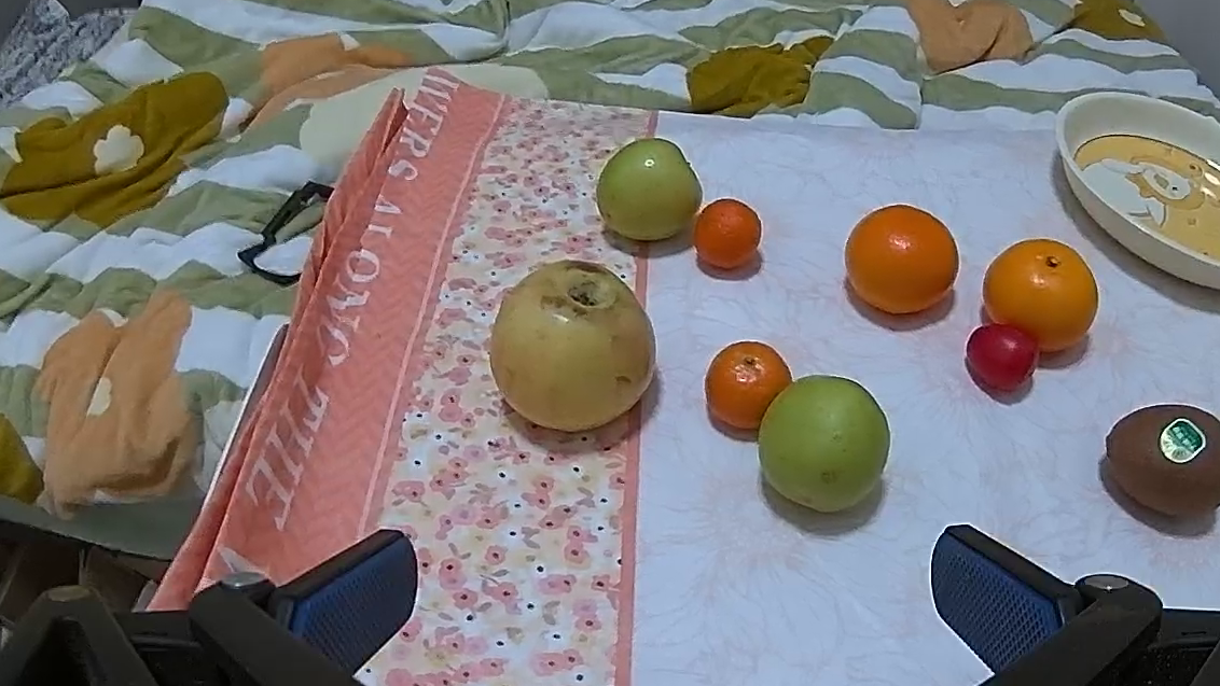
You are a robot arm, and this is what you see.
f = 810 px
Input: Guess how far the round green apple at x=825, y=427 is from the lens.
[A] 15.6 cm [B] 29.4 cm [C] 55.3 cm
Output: B
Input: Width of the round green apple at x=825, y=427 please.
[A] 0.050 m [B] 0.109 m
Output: A
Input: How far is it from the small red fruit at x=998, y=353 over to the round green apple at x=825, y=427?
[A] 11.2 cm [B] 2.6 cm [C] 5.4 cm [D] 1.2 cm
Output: A
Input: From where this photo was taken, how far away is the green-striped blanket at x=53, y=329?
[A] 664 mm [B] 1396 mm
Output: A
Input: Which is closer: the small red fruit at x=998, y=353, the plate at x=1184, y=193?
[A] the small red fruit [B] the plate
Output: A
